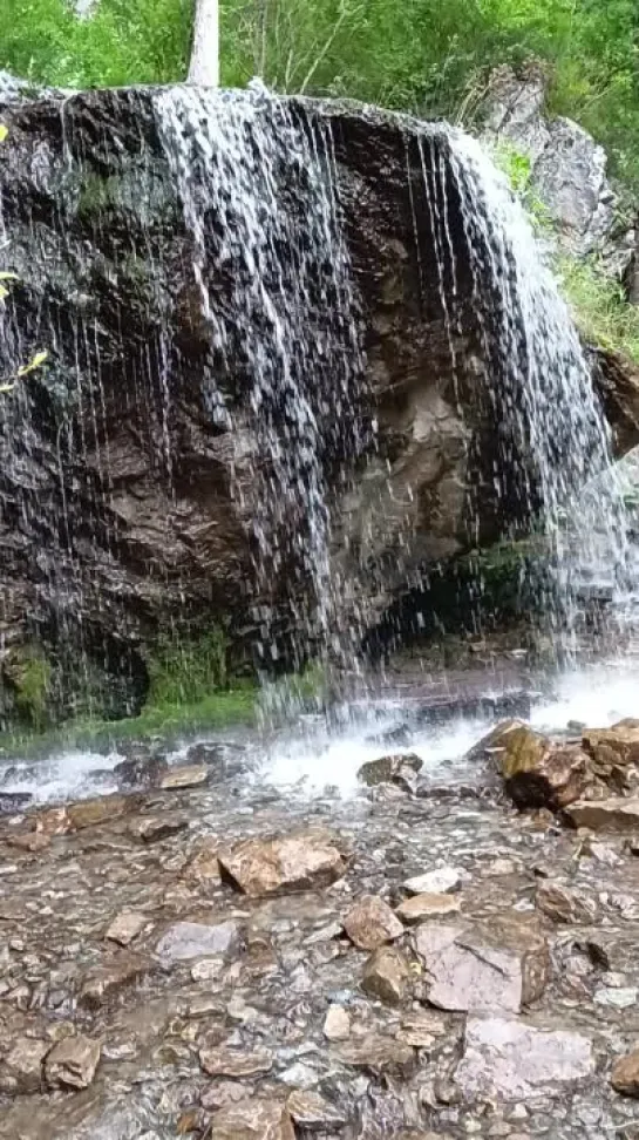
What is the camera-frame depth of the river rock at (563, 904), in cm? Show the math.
Edge pixels: (535, 893), (597, 916)
True size parallel to the image plane ≈ 25.3 cm
Apparent size = √((597 − 535)² + (916 − 893)²) = 66 px
Focal length ≈ 840 px
Depth = focal length × true size ÷ apparent size = 840 × 25.3 ÷ 66 = 322.0 cm
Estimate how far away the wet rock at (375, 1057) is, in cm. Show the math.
Edge pixels: (337, 1043), (413, 1070)
True size parallel to the image plane ≈ 23.8 cm
Apparent size = √((413 − 337)² + (1070 − 1043)²) = 81 px
Depth = focal length × true size ÷ apparent size = 840 × 23.8 ÷ 81 = 246.8 cm
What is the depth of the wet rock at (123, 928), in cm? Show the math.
Edge pixels: (139, 913), (117, 945)
True size parallel to the image plane ≈ 15.4 cm
Apparent size = √((139 − 117)² + (945 − 913)²) = 39 px
Depth = focal length × true size ÷ apparent size = 840 × 15.4 ÷ 39 = 331.7 cm
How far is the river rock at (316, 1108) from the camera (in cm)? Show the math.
Edge pixels: (286, 1108), (343, 1113)
True size parallel to the image plane ≈ 15.6 cm
Apparent size = √((343 − 286)² + (1113 − 1108)²) = 57 px
Depth = focal length × true size ÷ apparent size = 840 × 15.6 ÷ 57 = 229.9 cm
